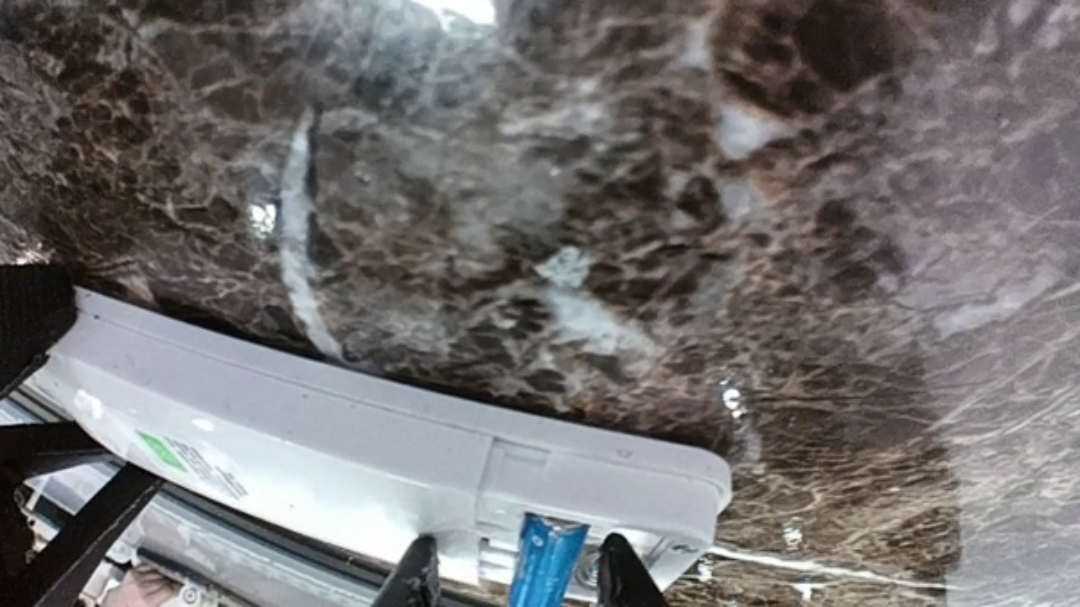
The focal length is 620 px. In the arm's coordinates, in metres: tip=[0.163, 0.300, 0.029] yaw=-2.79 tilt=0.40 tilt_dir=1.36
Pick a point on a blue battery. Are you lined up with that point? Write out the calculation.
Blue battery: pixel (545, 571)
Where the gripper would land: (519, 561)
Gap right in the picture ≈ 0.005 m
Gap up in the picture ≈ 0.001 m
Picture right, in the arm's axes = (cos(yaw), sin(yaw)) = (cos(-2.79), sin(-2.79)) = (-0.939, -0.344)
Picture up, in the arm's axes = (-sin(yaw), cos(yaw)) = (0.344, -0.939)
Move = gap right * picture right + gap up * picture up = 0.005 * (-0.939, -0.344) + 0.001 * (0.344, -0.939) = (-0.004, -0.003) m
Target = tip + move = (0.163, 0.300) + (-0.004, -0.003) = (0.159, 0.297) m
Distance to move = sqrt((-0.004)^2 + (-0.003)^2) = 0.005 m
Lined up (within 0.02 m)? 0.005 < 0.02, so yes
